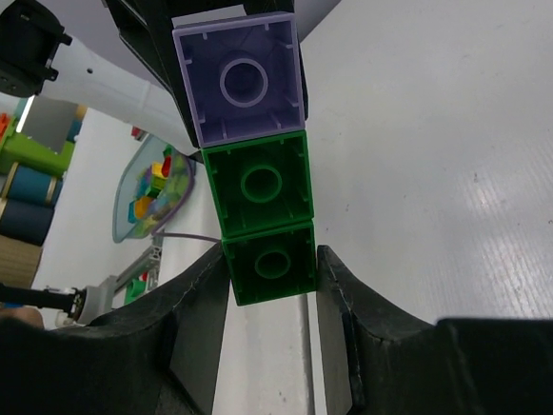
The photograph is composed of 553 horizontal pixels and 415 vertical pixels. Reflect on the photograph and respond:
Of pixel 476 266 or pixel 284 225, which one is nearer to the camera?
pixel 284 225

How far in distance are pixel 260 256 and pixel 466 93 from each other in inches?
13.39

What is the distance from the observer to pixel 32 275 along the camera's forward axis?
192.6cm

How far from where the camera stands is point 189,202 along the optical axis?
87.6cm

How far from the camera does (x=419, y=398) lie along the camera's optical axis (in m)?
0.039

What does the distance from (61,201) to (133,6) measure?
2.376 m

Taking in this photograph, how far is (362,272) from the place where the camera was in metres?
0.412

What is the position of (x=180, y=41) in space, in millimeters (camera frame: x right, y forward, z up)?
(-24, 94, 42)

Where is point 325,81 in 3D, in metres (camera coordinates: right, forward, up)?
(0.078, 0.592, 0.201)

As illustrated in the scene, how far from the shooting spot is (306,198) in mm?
119

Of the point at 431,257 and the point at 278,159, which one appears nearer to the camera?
the point at 278,159

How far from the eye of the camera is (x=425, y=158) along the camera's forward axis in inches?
15.31

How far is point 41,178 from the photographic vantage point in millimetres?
2150

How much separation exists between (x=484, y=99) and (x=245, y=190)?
33.4 cm

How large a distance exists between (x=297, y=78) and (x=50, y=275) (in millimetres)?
1975

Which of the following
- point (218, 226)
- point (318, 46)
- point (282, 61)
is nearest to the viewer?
point (282, 61)

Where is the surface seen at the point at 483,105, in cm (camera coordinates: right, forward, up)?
(20.1, 35.2, 9.9)

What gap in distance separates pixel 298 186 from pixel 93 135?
216.1 cm

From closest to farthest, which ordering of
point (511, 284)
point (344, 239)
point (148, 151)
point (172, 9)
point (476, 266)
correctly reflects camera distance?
point (172, 9) → point (511, 284) → point (476, 266) → point (344, 239) → point (148, 151)

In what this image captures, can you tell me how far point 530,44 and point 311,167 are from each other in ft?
0.983

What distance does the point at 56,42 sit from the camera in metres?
0.411

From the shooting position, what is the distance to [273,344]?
49.4 centimetres

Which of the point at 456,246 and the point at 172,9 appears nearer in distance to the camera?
the point at 172,9
